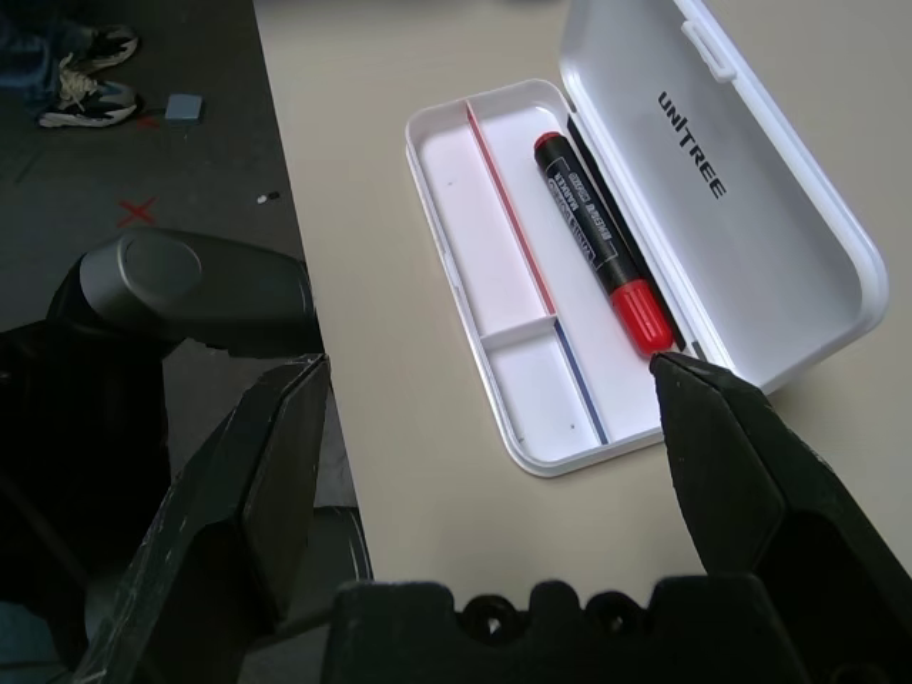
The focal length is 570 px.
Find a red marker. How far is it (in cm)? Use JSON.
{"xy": [587, 217], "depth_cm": 26.2}
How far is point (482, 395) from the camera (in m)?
0.249
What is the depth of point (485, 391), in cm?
24.9
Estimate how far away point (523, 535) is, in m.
0.224
